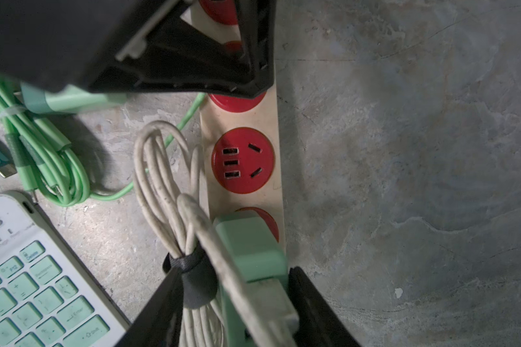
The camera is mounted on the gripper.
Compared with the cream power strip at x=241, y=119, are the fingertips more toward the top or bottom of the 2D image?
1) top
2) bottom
2
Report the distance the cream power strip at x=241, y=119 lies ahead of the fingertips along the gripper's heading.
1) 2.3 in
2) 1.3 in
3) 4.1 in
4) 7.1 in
1
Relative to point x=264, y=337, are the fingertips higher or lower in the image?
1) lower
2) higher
2
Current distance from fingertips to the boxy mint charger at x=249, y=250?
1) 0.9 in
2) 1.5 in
1
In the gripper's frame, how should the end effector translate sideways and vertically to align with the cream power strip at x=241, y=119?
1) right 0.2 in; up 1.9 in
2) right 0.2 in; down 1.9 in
1
